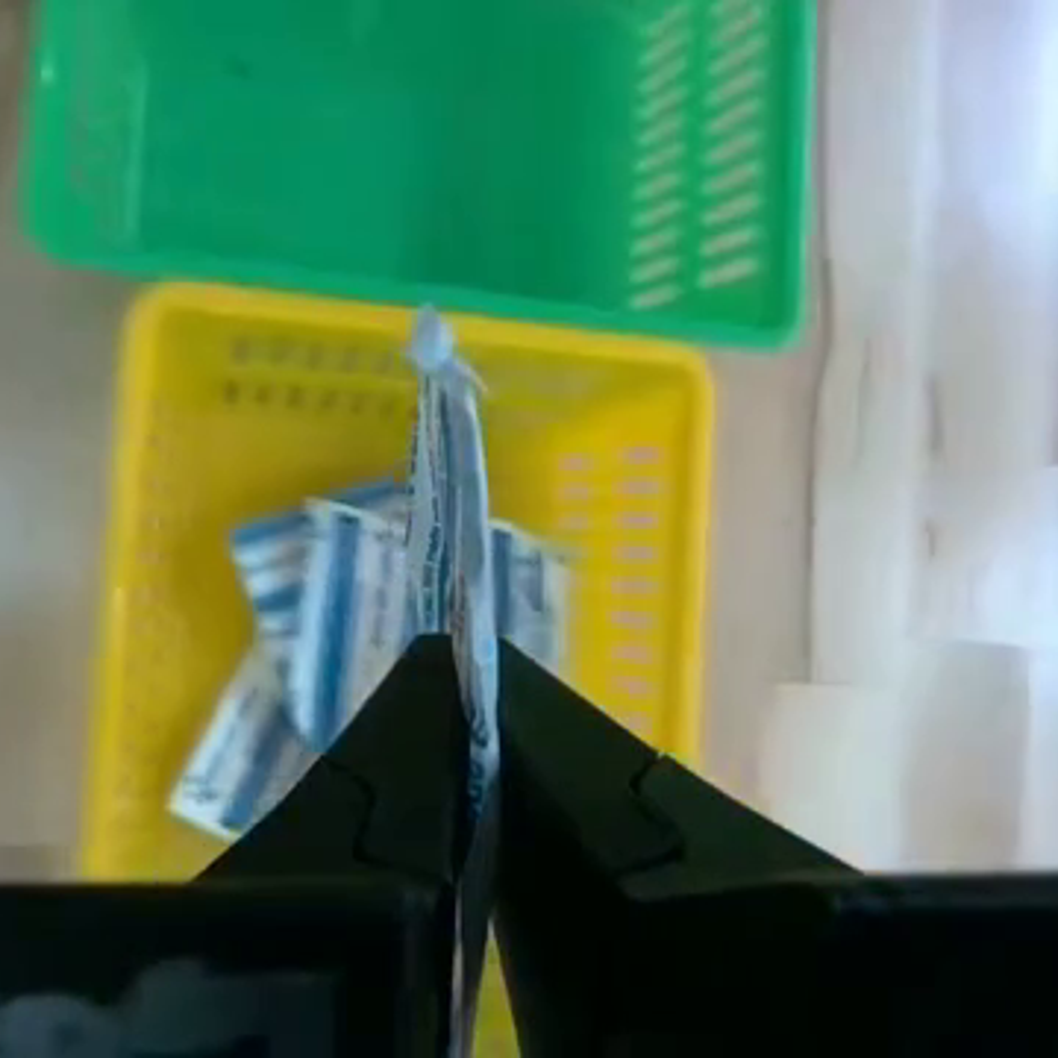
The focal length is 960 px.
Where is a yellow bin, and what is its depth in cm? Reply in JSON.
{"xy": [265, 377], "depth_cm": 20.0}
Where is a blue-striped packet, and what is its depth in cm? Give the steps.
Position in the image: (254, 759)
Opposite edges: (213, 832), (284, 696)
Size in pixels = √((284 − 213)² + (832 − 696)²) = 153 px
Real size ≈ 3.3 cm
Distance from the camera = focal length × real size / size in pixels = 960 × 3.3 / 153 = 20.7 cm
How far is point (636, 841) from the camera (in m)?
0.062
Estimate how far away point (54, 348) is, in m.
0.215
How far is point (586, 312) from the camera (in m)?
0.184
